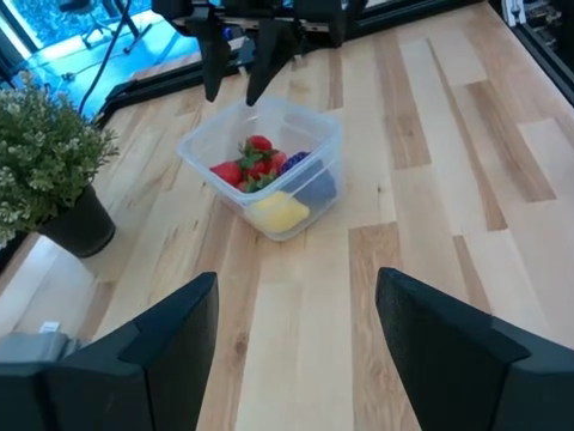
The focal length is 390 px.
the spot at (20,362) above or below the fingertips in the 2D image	Below.
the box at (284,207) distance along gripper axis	250 mm.
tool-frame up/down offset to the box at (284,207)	Down 58 mm.
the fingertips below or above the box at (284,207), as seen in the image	Below.
